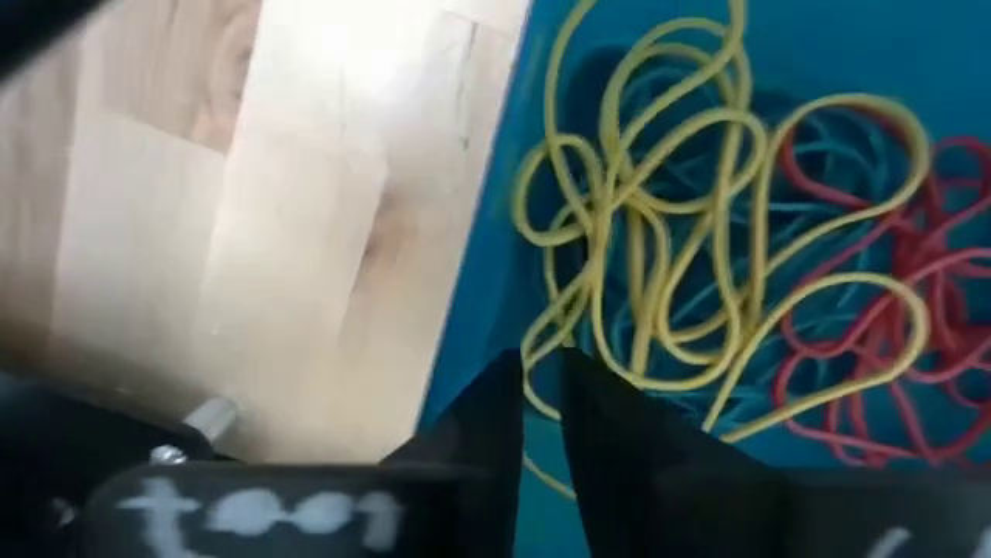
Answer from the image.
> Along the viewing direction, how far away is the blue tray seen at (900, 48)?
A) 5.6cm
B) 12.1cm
B
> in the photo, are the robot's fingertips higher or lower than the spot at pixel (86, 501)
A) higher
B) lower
A
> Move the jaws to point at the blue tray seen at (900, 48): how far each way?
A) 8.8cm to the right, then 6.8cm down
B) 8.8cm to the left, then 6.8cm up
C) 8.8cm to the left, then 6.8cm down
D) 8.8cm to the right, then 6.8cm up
D
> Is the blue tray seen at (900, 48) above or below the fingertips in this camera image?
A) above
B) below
A
